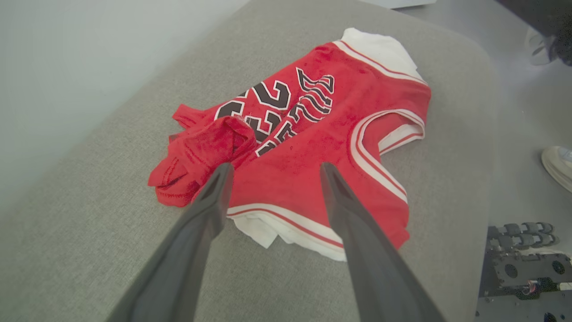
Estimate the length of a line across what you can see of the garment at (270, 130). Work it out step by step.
Physical size ≈ 26.6 cm
Endpoints: (174, 113), (387, 151)
Apparent size = √((387 - 174)² + (151 - 113)²) = 216 px
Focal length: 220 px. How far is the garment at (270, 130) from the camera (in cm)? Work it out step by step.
Depth = focal length × physical size / apparent size = 220 × 26.6 / 216 = 27.1 cm
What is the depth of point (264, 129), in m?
0.263
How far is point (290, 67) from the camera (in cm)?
31.1
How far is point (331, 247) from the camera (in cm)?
20.3
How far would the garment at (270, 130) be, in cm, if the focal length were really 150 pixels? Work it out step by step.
Depth = focal length × physical size / apparent size = 150 × 26.6 / 216 = 18.5 cm
